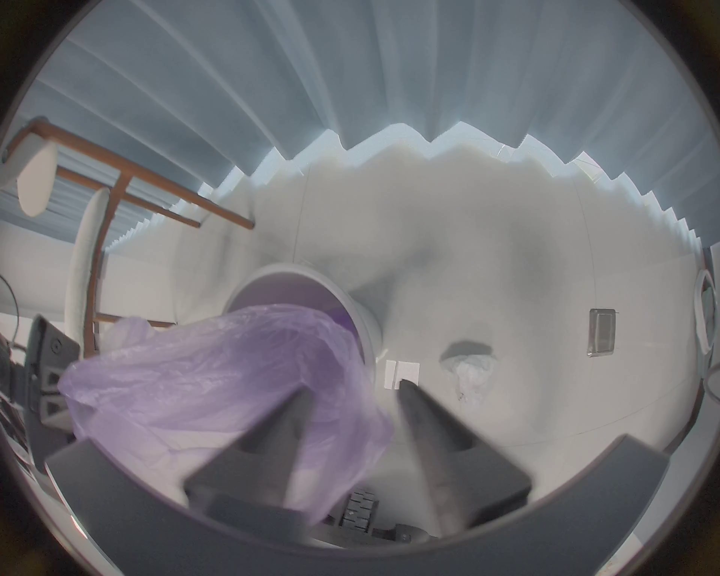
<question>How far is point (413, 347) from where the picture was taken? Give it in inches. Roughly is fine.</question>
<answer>around 15 inches</answer>
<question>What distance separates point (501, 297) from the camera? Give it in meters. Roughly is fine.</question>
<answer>around 0.35 meters</answer>
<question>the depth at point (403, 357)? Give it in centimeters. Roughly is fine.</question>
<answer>around 39 centimeters</answer>
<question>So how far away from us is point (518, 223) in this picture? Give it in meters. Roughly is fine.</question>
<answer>around 0.35 meters</answer>
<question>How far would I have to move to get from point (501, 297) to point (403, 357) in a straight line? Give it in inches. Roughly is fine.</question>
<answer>around 10 inches</answer>
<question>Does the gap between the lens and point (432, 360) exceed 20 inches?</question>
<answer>no</answer>
